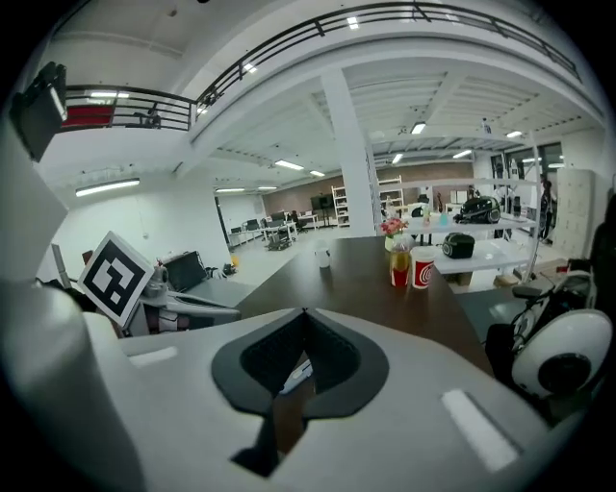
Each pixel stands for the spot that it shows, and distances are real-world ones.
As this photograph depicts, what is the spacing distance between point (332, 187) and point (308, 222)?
172.3 cm

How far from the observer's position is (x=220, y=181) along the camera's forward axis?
4227 millimetres

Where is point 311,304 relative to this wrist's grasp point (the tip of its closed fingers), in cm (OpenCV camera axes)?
(1.8, 16.9, 38.5)

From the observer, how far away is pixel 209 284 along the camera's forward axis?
2.448 metres

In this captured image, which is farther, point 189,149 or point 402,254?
point 189,149

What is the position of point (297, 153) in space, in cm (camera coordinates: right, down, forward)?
(-28.0, -238.7, 356.0)

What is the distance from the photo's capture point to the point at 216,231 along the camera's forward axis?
3455 millimetres

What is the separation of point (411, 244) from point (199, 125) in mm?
2858

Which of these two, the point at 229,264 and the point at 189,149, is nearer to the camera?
the point at 189,149

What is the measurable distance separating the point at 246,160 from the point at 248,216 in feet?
9.667

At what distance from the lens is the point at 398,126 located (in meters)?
2.243

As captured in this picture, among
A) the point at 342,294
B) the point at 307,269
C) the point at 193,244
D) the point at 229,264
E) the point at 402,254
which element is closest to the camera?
the point at 402,254

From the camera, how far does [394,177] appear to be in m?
4.632

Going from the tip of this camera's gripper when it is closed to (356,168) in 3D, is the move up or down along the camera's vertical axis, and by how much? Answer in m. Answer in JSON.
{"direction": "up", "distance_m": 0.647}

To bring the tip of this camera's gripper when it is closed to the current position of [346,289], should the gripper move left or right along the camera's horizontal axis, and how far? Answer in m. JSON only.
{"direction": "right", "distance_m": 0.151}

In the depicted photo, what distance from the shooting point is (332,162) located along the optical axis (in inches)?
194.43

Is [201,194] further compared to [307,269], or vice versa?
[201,194]

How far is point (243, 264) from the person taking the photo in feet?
13.066

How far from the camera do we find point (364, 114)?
1937mm

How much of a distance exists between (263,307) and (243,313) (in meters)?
0.081

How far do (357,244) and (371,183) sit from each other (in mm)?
575

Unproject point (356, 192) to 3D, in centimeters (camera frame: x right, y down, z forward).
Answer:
(39.9, -40.6, 113.6)

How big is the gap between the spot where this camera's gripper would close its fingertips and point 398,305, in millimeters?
427

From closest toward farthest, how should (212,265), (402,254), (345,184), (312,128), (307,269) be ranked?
1. (402,254)
2. (307,269)
3. (345,184)
4. (312,128)
5. (212,265)

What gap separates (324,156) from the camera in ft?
13.548

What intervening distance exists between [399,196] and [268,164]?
466.8 cm

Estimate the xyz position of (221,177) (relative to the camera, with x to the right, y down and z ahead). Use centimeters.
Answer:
(-271.9, -203.1, 396.8)
